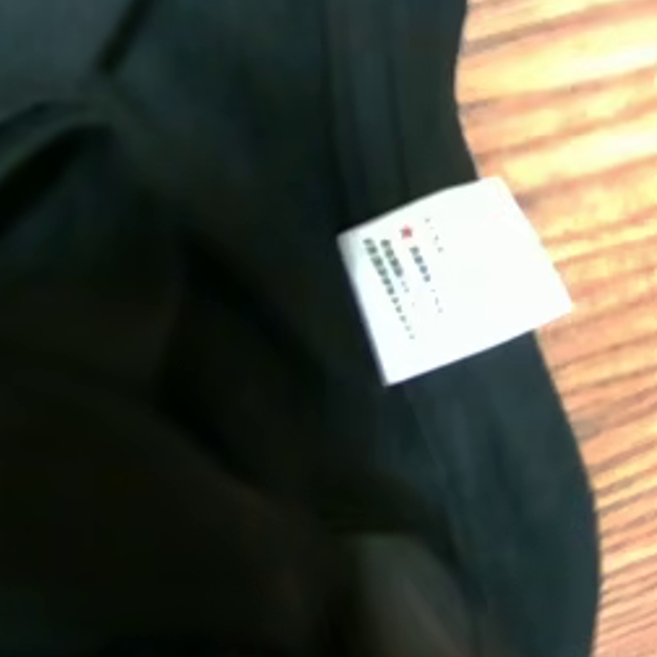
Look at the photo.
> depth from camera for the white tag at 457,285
Depth: 14.8 centimeters.
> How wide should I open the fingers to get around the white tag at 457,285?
Somewhere near 3.5 centimeters.
